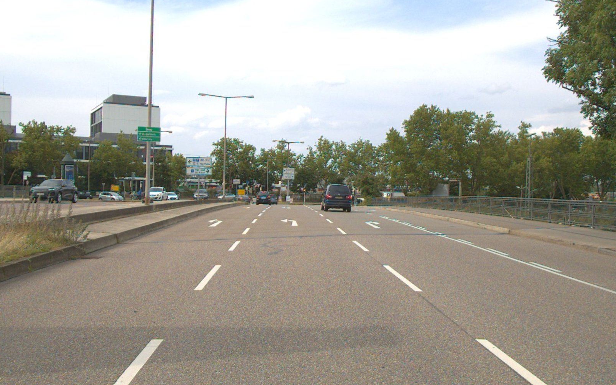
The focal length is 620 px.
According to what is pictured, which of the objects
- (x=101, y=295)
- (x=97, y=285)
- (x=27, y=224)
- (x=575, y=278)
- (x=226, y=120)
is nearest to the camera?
(x=101, y=295)

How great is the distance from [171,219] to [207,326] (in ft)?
59.7

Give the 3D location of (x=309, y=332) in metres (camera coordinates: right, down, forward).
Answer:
(0.01, 1.46, 6.84)

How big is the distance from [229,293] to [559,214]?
2207 cm

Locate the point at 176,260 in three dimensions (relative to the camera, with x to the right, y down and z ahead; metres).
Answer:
(-2.75, 1.36, 13.02)

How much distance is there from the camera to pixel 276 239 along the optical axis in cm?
1818

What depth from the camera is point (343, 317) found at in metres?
7.53

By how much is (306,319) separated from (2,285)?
5204 mm

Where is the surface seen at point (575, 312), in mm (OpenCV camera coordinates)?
(3498, 1502, 8152)

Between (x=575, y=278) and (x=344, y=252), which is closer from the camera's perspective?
(x=575, y=278)

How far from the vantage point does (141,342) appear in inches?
248

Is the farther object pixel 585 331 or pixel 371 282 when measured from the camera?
pixel 371 282

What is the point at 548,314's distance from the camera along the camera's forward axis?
795cm

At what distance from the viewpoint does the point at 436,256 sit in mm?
14272

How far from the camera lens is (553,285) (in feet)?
34.7

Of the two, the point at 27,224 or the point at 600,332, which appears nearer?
the point at 600,332

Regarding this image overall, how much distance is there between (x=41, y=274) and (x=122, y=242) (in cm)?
605

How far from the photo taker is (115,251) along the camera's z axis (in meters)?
15.0

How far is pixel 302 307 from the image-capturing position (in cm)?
809

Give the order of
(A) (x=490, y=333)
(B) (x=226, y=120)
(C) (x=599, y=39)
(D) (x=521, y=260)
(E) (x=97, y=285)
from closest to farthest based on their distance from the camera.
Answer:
(A) (x=490, y=333), (E) (x=97, y=285), (D) (x=521, y=260), (C) (x=599, y=39), (B) (x=226, y=120)

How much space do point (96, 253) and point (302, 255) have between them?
477 centimetres

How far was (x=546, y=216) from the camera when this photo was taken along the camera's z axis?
28.7m

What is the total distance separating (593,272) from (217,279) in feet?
24.8
